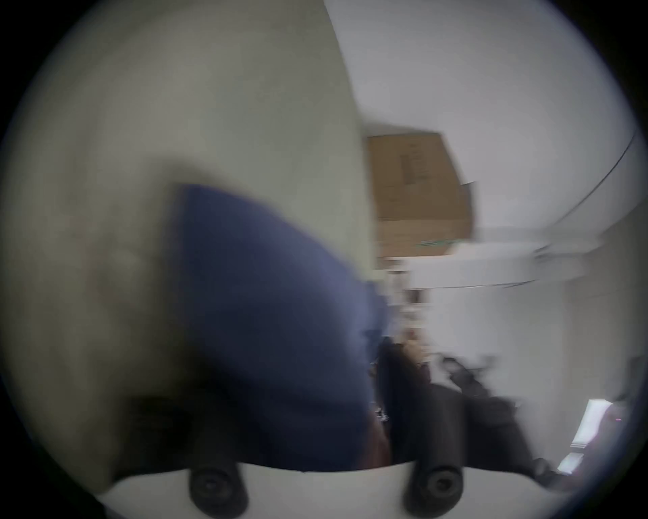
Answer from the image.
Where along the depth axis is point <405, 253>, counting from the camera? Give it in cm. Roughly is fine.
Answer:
The depth at point <405, 253> is 114 centimetres.
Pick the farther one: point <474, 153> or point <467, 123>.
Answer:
Of point <474, 153> and point <467, 123>, the one farther from the camera is point <474, 153>.
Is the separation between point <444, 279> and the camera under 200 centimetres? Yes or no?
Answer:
no
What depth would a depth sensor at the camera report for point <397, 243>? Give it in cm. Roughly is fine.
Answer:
From the look of it, point <397, 243> is 102 centimetres from the camera.
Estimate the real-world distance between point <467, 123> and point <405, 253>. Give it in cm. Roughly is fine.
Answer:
Point <467, 123> and point <405, 253> sit about 92 centimetres from each other.
